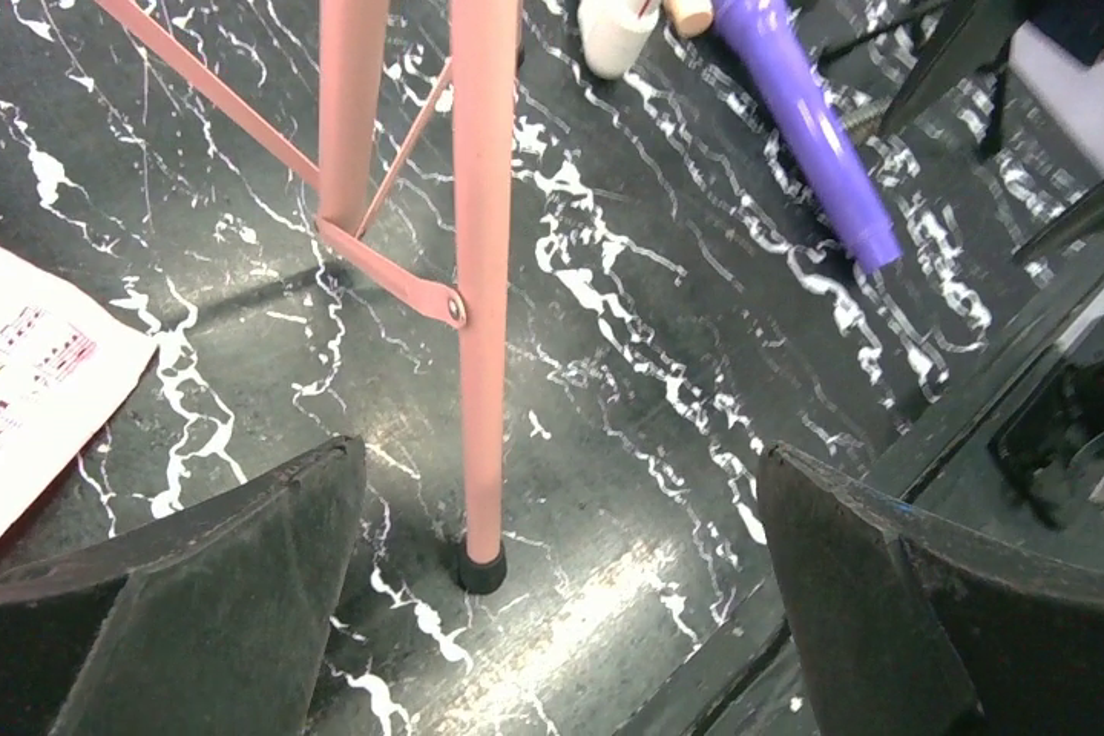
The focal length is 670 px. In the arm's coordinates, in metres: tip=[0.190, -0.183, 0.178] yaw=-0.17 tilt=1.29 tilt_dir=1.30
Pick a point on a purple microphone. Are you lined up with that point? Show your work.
Purple microphone: pixel (822, 144)
Where the gripper would land if it went straight down: (429, 549)
Gap right in the picture ~ 0.224 m
Gap up in the picture ~ 0.264 m
Picture right, in the arm's axes = (cos(yaw), sin(yaw)) = (cos(-0.17), sin(-0.17)) = (0.986, -0.169)
Picture up, in the arm's axes = (-sin(yaw), cos(yaw)) = (0.169, 0.986)
Move = gap right * picture right + gap up * picture up = 0.224 * (0.986, -0.169) + 0.264 * (0.169, 0.986) = (0.265, 0.222) m
New position = tip + move = (0.190, -0.183) + (0.265, 0.222) = (0.455, 0.039) m
Length of the move = sqrt(0.265**2 + 0.222**2) = 0.346 m
Lined up (within 0.02 m)? 0.346 >= 0.02, so no
